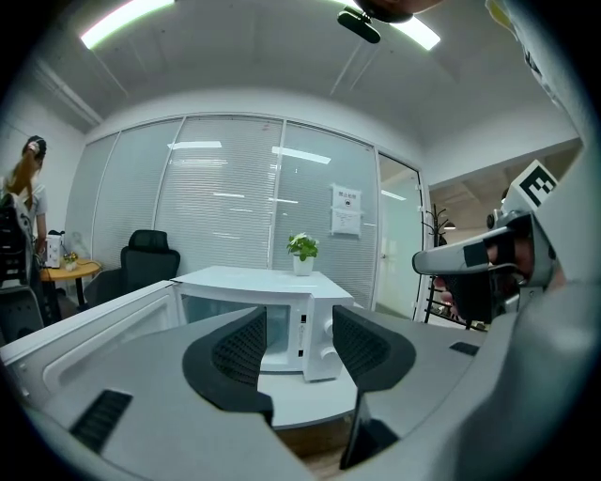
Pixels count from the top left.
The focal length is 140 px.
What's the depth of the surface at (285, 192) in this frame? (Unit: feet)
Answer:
4.1
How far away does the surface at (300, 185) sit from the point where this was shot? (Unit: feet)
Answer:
4.2
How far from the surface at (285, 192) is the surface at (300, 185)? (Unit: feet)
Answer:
0.5
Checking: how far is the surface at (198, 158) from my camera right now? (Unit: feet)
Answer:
3.5
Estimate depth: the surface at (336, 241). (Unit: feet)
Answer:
4.4
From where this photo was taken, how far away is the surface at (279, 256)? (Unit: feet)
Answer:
4.0
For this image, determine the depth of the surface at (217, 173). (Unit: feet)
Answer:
3.6
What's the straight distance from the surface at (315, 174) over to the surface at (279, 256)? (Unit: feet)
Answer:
2.9
